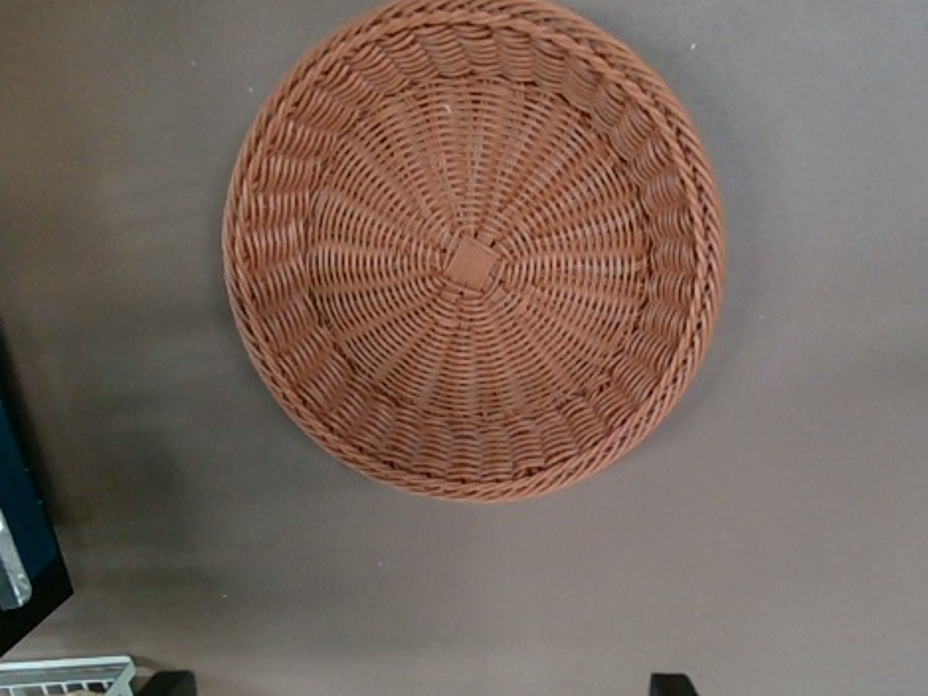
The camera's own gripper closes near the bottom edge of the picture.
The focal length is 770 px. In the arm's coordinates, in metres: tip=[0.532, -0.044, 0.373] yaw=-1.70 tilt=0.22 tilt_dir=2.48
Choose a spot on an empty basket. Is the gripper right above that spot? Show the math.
Empty basket: at (475, 246)
Going straight down, the gripper lands at: (526, 326)
Offset right in the image ≈ -0.032 m
Offset up in the image ≈ 0.052 m
Image right, in the arm's axes = (cos(yaw), sin(yaw)) = (cos(-1.70), sin(-1.70)) = (-0.129, -0.992)
Image up, in the arm's axes = (-sin(yaw), cos(yaw)) = (0.992, -0.129)
Move = offset right * image right + offset up * image up = -0.032 * (-0.129, -0.992) + 0.052 * (0.992, -0.129) = (0.056, 0.025) m
Target = tip + move = (0.532, -0.044) + (0.056, 0.025) = (0.588, -0.019) m
Length of the move = sqrt(0.056^2 + 0.025^2) = 0.061 m
Lined up (within 0.02 m)? 0.061 >= 0.02, so no
